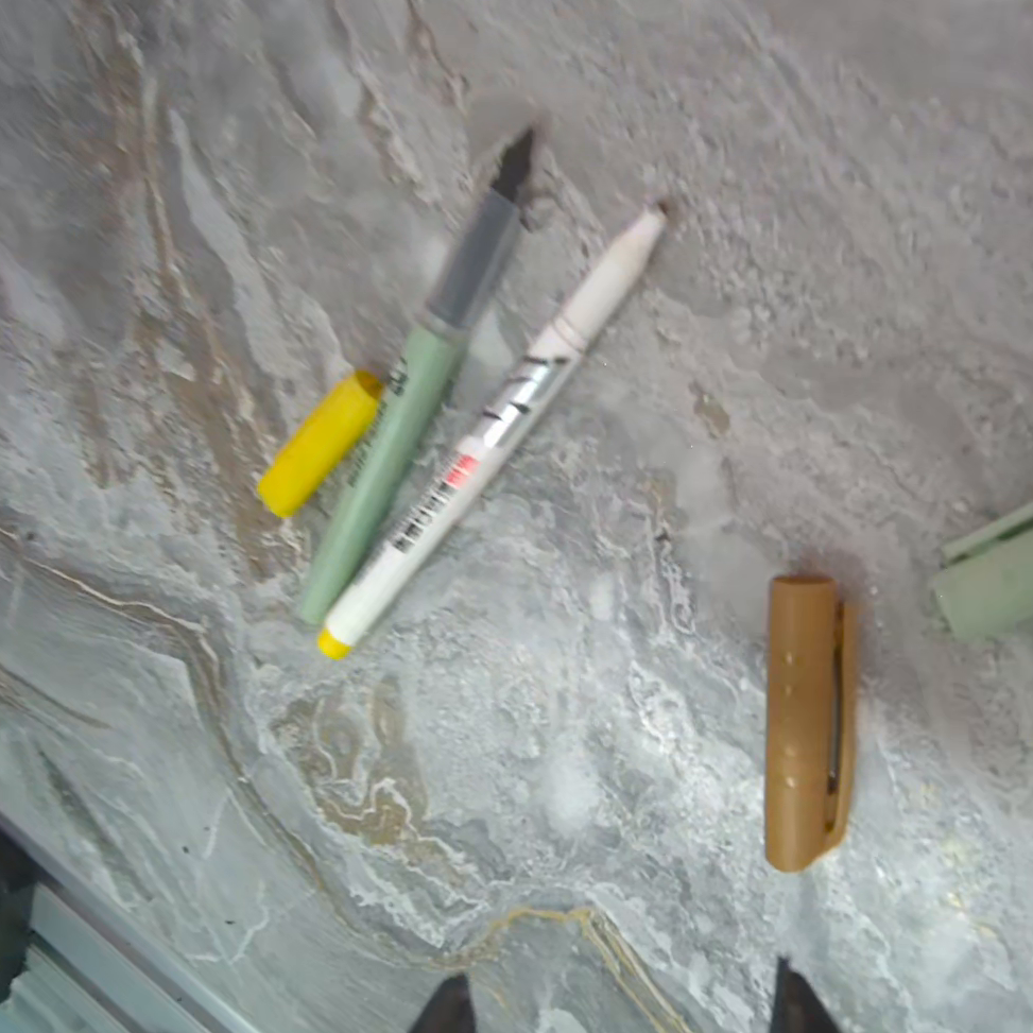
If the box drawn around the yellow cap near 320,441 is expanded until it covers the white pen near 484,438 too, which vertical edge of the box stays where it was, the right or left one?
left
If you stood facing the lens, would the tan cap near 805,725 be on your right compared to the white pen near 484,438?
no
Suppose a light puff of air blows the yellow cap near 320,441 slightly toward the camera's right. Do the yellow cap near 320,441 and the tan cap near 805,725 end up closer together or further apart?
closer together
